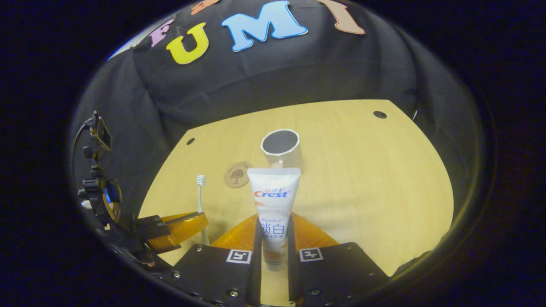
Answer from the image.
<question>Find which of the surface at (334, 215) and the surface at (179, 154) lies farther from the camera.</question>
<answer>the surface at (179, 154)</answer>
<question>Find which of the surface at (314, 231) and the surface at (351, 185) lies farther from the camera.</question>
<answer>the surface at (351, 185)</answer>
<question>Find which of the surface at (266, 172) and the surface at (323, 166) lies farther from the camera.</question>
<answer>the surface at (323, 166)</answer>
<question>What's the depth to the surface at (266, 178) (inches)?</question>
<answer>4.0 inches</answer>
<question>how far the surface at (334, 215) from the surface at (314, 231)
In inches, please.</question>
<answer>6.0 inches</answer>
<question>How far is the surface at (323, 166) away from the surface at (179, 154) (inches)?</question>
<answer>24.5 inches</answer>
